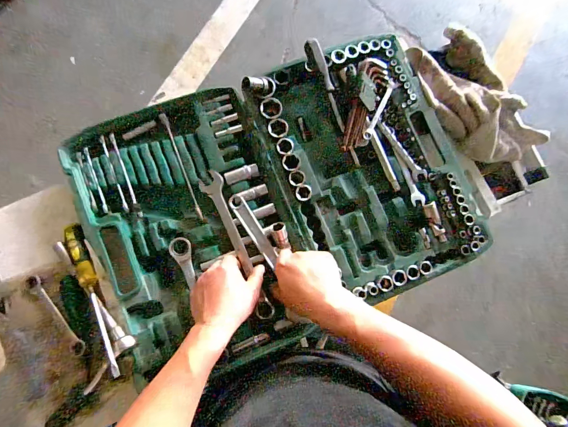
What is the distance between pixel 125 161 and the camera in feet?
1.691

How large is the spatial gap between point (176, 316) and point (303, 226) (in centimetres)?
25.1

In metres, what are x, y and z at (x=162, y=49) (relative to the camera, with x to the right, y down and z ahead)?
(-0.645, -0.870, 1.644)

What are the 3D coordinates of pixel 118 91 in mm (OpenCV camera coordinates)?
(-781, -577, 1459)

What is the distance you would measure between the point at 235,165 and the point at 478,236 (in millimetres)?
427

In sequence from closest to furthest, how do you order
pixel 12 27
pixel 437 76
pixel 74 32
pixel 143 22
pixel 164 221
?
1. pixel 164 221
2. pixel 437 76
3. pixel 12 27
4. pixel 74 32
5. pixel 143 22

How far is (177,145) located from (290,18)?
4.095 ft

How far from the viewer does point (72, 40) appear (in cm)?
143.5

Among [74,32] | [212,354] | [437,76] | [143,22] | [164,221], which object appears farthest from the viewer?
[143,22]

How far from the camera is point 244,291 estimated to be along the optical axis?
43.9 centimetres

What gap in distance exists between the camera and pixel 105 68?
1439mm

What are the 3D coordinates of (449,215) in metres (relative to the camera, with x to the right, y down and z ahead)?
(0.283, 0.004, 0.530)

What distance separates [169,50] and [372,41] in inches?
57.30

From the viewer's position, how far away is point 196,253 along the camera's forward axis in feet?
1.662

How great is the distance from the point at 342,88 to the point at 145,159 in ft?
1.180

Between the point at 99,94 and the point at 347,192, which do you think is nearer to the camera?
the point at 347,192

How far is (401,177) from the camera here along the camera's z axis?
0.538m

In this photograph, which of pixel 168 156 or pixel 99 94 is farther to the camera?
pixel 99 94

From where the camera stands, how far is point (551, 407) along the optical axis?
511 millimetres

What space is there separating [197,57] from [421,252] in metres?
1.305

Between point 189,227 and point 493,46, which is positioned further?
point 493,46

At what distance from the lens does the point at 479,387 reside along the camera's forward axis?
331 millimetres

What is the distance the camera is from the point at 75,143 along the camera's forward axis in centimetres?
49.9
